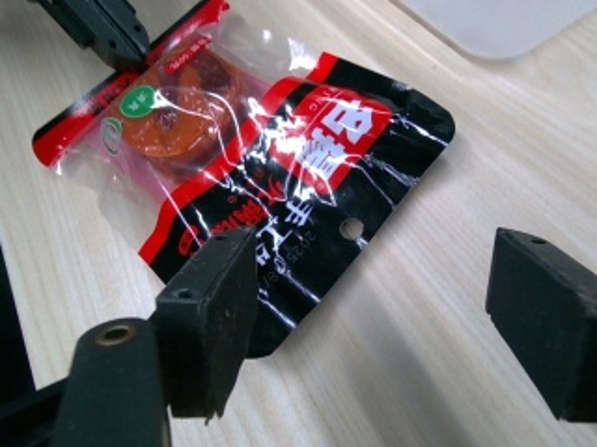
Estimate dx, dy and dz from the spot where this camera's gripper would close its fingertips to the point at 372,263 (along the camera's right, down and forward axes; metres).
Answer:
(0.008, 0.008, 0.035)

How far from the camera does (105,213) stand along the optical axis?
0.613 ft

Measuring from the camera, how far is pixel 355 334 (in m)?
0.14

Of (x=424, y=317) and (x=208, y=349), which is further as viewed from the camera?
(x=424, y=317)

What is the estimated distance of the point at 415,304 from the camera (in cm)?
13.6

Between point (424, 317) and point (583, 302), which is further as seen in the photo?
point (424, 317)

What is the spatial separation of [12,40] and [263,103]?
0.20m

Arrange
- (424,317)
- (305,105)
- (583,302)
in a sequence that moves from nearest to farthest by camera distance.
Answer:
(583,302) → (424,317) → (305,105)

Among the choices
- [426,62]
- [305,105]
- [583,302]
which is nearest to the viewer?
[583,302]

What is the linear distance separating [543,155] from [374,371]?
105mm

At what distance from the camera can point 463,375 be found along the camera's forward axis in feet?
0.40

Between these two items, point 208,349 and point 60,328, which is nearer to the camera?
point 208,349

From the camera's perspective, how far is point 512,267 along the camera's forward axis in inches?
3.35

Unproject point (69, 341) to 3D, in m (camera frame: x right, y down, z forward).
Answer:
(-0.087, 0.045, 0.162)

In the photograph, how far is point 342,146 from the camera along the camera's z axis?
0.15 metres

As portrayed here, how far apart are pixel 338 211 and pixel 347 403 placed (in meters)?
0.07

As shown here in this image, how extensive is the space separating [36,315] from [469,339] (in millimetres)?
166

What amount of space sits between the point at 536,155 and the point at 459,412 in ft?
0.33

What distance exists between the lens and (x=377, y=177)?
150 millimetres

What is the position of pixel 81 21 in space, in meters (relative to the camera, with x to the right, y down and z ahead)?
(-0.091, -0.085, 0.178)

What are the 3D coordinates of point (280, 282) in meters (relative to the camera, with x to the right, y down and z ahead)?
(-0.006, 0.021, 0.144)

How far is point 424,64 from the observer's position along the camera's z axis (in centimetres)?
18.2

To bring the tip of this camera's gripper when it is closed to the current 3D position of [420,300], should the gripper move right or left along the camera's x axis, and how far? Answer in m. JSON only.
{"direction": "right", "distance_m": 0.023}

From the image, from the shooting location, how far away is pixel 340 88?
166mm

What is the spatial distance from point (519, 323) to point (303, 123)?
0.11m

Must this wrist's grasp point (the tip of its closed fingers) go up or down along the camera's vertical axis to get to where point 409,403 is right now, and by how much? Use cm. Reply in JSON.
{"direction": "down", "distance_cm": 5.0}

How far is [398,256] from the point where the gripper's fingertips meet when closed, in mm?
39
